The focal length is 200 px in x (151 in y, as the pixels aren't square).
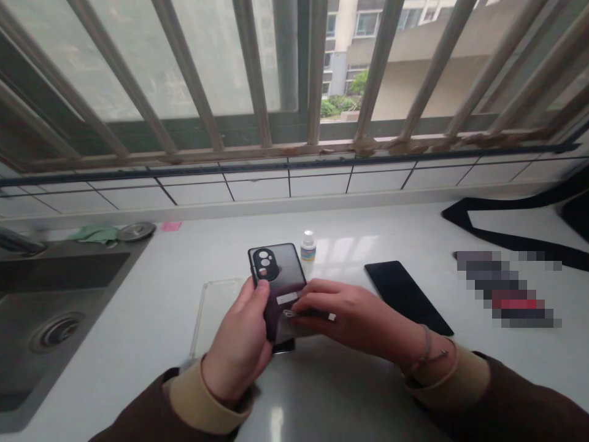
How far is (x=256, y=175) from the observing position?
0.45 m

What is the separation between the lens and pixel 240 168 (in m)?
0.43

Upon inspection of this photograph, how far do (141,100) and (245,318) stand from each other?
1.572 ft

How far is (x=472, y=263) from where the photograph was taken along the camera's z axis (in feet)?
1.27

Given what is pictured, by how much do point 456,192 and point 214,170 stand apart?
61.5 centimetres

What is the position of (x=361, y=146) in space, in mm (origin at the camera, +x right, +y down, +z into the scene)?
(141, -210, 424)

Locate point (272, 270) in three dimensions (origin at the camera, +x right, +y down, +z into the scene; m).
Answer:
(-0.033, 0.098, 0.291)

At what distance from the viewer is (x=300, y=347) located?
0.954 feet

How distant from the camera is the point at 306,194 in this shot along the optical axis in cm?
51.7

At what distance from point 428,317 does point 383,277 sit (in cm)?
9.3

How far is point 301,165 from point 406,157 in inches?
9.40

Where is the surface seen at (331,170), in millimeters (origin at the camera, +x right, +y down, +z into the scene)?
(87, -156, 464)

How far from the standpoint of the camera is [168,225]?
50.9cm

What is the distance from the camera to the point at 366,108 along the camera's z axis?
1.232ft

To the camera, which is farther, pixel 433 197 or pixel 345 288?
pixel 433 197

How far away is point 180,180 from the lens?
1.453 ft

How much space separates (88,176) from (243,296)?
0.48 meters

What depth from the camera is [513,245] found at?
440 millimetres

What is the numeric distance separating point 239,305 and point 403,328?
192 millimetres
